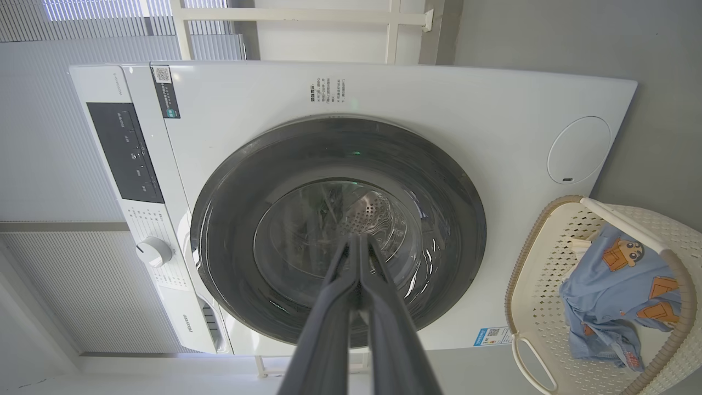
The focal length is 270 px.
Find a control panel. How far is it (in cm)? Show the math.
Pixel: (125, 153)
Opposite edges: (109, 103), (142, 201)
Apparent size = √((142 − 109)² + (201 − 103)²) = 103 px
True size ≈ 14.8 cm
Distance from the camera = focal length × true size ÷ apparent size = 270 × 14.8 ÷ 103 = 38.8 cm
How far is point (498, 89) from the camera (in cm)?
35.0
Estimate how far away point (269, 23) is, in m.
1.059
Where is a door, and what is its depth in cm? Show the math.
Pixel: (230, 219)
Opposite edges: (197, 242), (483, 210)
Apparent size = √((483 − 197)² + (242 − 210)²) = 288 px
True size ≈ 41.6 cm
Distance from the camera = focal length × true size ÷ apparent size = 270 × 41.6 ÷ 288 = 39.0 cm
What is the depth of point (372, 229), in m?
0.500
